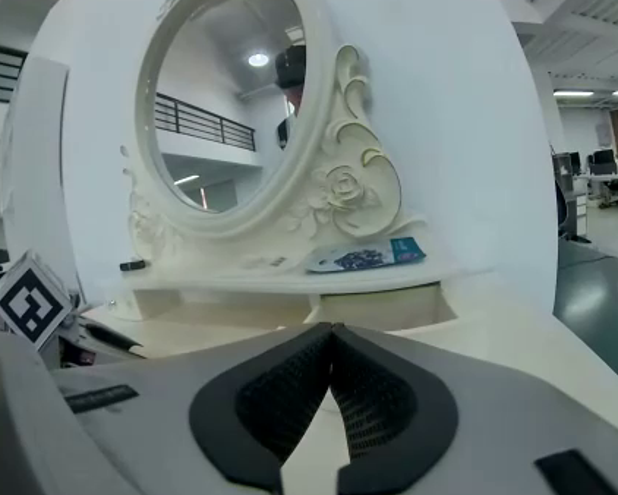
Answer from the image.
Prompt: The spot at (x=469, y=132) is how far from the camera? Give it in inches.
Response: The camera is 11.3 inches from the spot at (x=469, y=132).

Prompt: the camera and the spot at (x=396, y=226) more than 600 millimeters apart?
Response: No.

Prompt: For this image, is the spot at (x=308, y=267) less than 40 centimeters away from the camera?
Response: Yes.

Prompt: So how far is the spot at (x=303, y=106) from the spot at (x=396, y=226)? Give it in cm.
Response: Somewhere around 23.7 centimeters.

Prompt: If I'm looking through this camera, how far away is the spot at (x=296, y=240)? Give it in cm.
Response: It's 37.6 centimeters away.

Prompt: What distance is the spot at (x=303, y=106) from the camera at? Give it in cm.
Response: Depth: 30.2 centimeters.

